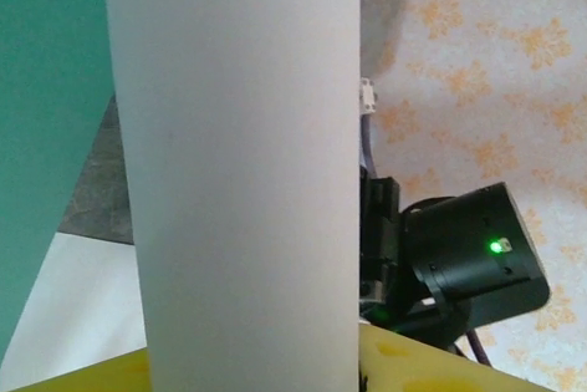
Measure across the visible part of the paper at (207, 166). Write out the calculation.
True span ≈ 2.6 cm
Edges: (127, 166), (357, 166)
Span in the image = 357 − 127 = 230 px
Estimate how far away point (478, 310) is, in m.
0.28
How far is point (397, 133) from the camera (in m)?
0.62
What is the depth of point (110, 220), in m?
0.23
